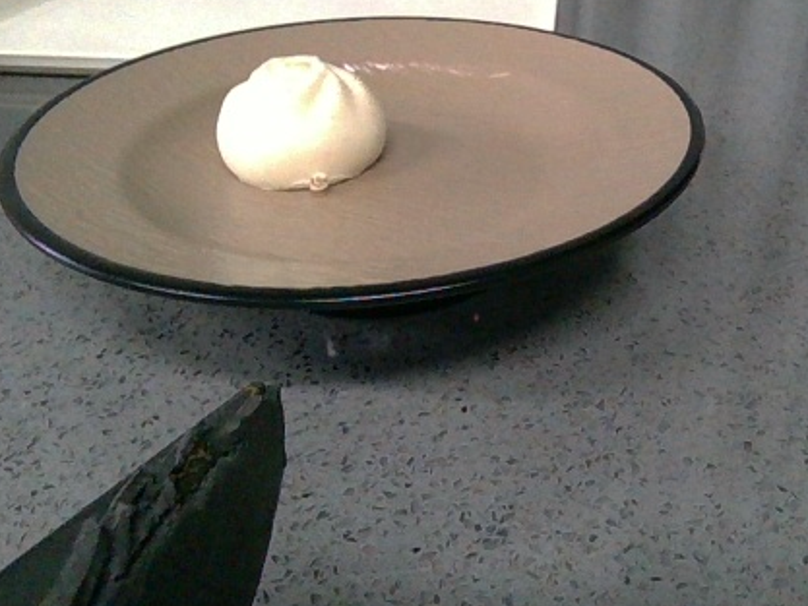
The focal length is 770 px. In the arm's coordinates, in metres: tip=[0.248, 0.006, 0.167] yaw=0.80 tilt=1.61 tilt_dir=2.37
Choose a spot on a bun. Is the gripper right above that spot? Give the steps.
Bun: pixel (301, 121)
Spot straight below the gripper: below the image
Error right in the image: about -0.078 m
Error up in the image: about 0.158 m
Image right, in the arm's axes = (cos(yaw), sin(yaw)) = (cos(0.80), sin(0.80)) = (0.697, 0.717)
Image up, in the arm's axes = (-sin(yaw), cos(yaw)) = (-0.717, 0.697)
Move = error right * image right + error up * image up = -0.078 * (0.697, 0.717) + 0.158 * (-0.717, 0.697) = (-0.168, 0.054) m
Goal = tip + move = (0.248, 0.006) + (-0.168, 0.054) = (0.080, 0.060) m
Distance to move = sqrt((-0.168)^2 + 0.054^2) = 0.176 m
Lined up (within 0.02 m)? 0.176 >= 0.02, so no
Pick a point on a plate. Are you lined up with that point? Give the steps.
Plate: pixel (537, 148)
Spot straight below the gripper: below the image
Error right in the image: about -0.001 m
Error up in the image: about 0.195 m
Image right, in the arm's axes = (cos(yaw), sin(yaw)) = (cos(0.80), sin(0.80)) = (0.697, 0.717)
Image up, in the arm's axes = (-sin(yaw), cos(yaw)) = (-0.717, 0.697)
Move = error right * image right + error up * image up = -0.001 * (0.697, 0.717) + 0.195 * (-0.717, 0.697) = (-0.141, 0.135) m
Goal = tip + move = (0.248, 0.006) + (-0.141, 0.135) = (0.107, 0.141) m
Distance to move = sqrt((-0.141)^2 + 0.135^2) = 0.195 m
Lined up (within 0.02 m)? 0.195 >= 0.02, so no
